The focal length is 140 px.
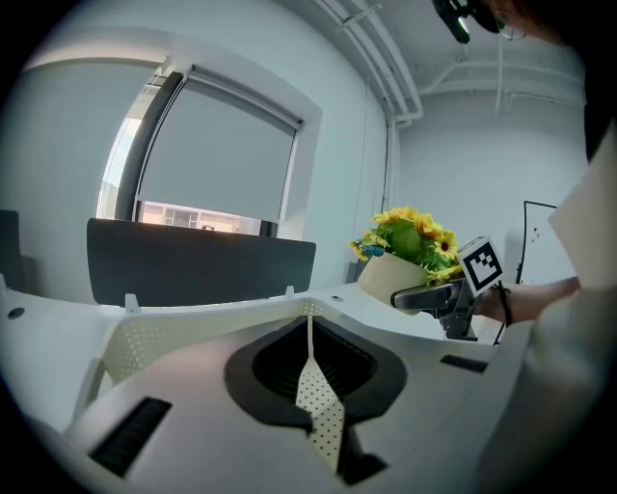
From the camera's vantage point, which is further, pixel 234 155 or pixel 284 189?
pixel 284 189

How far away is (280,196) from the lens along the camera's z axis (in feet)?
2.633

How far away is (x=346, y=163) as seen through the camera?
2.839 feet

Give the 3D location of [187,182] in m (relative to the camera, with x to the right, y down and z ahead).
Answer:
(-0.500, -0.266, 0.476)

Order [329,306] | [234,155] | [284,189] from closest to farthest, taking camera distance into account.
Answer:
1. [329,306]
2. [234,155]
3. [284,189]

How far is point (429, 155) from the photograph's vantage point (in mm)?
1273

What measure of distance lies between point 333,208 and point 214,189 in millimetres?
628

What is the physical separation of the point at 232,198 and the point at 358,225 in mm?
876

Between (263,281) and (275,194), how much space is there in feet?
1.632

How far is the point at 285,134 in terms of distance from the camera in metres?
0.742

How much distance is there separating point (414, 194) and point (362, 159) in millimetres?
900

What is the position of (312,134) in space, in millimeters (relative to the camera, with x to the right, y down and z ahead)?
(27, -620, 689)

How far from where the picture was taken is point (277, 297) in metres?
0.564

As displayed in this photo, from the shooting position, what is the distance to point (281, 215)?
2.705 feet

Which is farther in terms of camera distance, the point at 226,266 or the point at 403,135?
the point at 403,135

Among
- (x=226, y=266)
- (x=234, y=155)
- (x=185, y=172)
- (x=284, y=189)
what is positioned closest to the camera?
(x=226, y=266)

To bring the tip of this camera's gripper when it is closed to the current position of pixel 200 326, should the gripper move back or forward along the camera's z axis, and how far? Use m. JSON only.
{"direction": "forward", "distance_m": 0.066}

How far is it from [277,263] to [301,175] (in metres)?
0.495

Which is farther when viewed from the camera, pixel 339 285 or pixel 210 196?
pixel 339 285

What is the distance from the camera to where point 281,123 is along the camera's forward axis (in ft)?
2.310

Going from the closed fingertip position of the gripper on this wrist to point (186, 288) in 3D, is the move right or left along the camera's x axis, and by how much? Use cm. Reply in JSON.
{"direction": "left", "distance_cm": 35.5}

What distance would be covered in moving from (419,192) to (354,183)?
1.059 m

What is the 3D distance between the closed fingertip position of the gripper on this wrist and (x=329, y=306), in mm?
196

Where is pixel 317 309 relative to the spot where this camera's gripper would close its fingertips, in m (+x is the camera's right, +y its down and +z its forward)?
(0.013, 0.082, 0.191)

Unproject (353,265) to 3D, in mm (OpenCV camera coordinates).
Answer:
(348, 147, 1088)

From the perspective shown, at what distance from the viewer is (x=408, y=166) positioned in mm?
1445

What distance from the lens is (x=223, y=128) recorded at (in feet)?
1.681
